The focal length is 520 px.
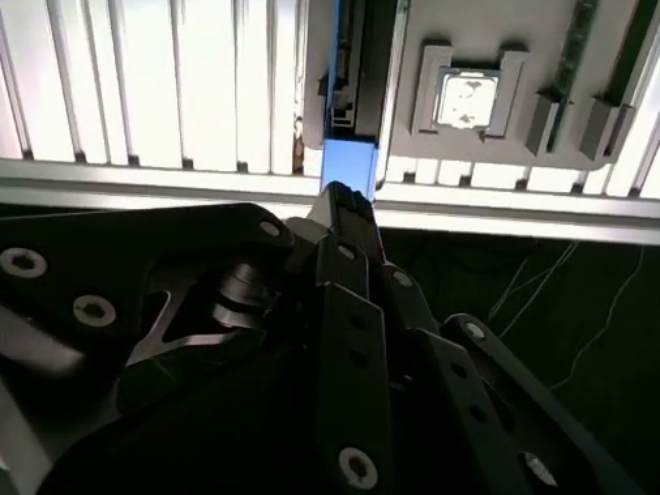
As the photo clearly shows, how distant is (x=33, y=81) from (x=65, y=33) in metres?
0.043

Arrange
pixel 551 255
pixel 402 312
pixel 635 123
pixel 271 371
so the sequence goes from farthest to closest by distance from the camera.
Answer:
pixel 551 255 → pixel 635 123 → pixel 402 312 → pixel 271 371

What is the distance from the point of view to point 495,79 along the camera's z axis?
1.037ft

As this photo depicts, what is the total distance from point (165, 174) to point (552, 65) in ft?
0.872

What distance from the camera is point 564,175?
1.201 feet

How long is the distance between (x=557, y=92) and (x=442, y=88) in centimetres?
6.9

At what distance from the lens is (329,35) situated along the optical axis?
316 millimetres

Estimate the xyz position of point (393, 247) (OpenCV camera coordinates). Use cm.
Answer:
(16.1, 0.0, 134.4)

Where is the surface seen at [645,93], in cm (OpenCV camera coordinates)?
(20.0, -9.8, 33.9)

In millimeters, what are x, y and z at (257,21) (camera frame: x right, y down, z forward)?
(-45, -140, 318)

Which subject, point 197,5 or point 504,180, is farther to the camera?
point 504,180

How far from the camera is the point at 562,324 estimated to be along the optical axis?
1479 mm

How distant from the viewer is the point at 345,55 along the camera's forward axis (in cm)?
18.3

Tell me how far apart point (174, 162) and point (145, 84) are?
0.184 ft

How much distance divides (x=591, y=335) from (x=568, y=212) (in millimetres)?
1279

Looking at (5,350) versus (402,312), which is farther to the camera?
(402,312)

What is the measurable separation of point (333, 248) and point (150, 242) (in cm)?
4.6

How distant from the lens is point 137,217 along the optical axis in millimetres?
94

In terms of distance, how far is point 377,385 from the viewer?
8.2cm

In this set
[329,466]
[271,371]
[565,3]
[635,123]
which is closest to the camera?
[329,466]

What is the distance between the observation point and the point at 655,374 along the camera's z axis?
157.2 centimetres

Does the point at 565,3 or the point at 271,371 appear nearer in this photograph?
the point at 271,371

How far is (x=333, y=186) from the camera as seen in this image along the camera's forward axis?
16.6 cm
